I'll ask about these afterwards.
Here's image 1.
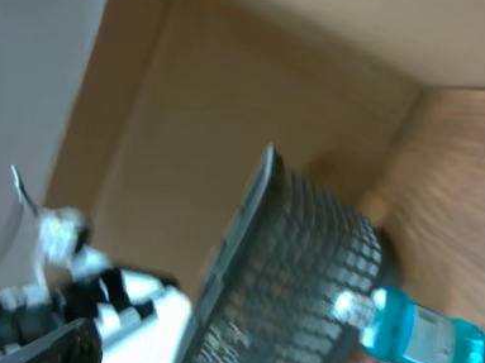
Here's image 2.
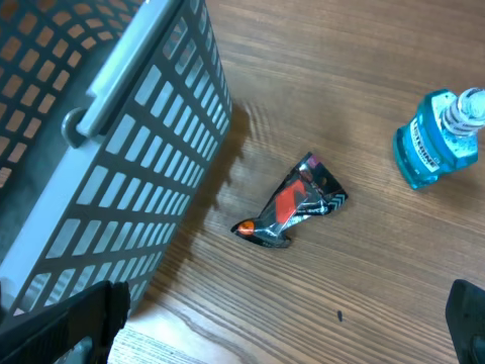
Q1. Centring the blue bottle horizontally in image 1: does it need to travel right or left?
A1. Left.

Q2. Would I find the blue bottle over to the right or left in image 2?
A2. Right.

